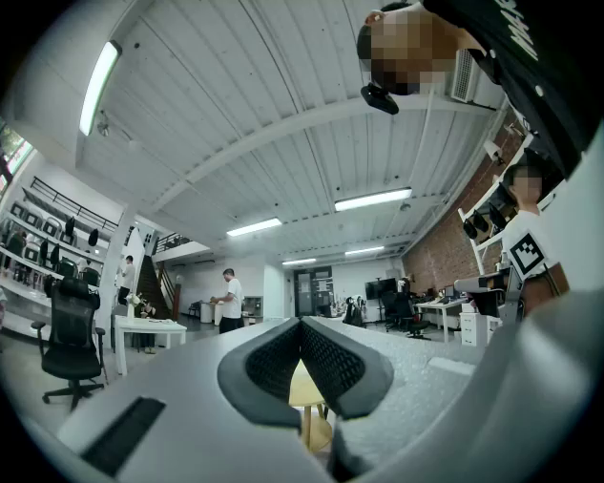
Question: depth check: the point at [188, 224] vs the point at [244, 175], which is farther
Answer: point at [188, 224]

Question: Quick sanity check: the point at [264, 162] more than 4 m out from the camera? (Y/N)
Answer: N.

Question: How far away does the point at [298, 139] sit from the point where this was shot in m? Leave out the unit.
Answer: 1.57

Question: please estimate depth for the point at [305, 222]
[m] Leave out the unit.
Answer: 3.28

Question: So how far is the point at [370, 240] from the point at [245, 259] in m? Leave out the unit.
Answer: 4.34

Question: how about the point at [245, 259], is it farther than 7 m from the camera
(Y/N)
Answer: N.

